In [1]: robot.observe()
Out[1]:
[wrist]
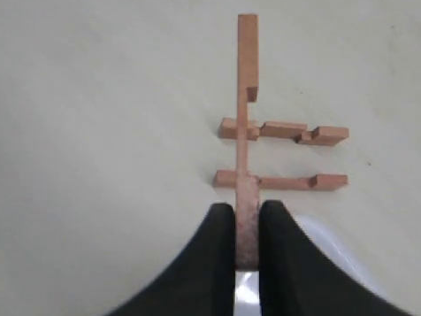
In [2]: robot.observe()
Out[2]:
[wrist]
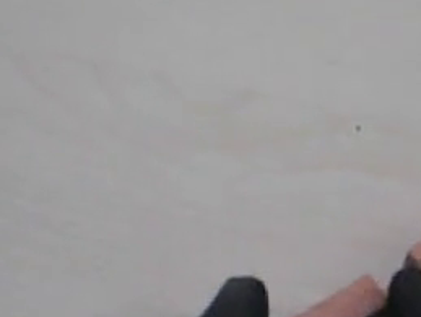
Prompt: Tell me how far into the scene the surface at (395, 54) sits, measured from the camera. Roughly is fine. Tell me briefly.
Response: The camera is 17 cm from the surface at (395, 54).

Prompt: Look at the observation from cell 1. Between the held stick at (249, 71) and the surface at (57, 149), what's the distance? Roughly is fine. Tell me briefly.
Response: Around 16 cm.

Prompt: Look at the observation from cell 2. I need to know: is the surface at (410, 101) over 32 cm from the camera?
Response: no

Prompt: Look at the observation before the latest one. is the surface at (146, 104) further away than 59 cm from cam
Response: no

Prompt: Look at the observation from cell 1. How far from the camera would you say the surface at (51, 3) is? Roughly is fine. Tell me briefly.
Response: I'd estimate 28 cm.

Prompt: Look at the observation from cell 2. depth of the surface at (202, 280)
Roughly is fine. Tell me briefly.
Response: I'd estimate 15 cm.

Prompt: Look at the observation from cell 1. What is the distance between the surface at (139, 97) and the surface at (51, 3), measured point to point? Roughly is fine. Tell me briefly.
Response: They're about 8 cm apart.

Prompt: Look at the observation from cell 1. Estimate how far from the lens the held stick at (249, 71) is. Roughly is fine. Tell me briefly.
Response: Depth: 14 cm.

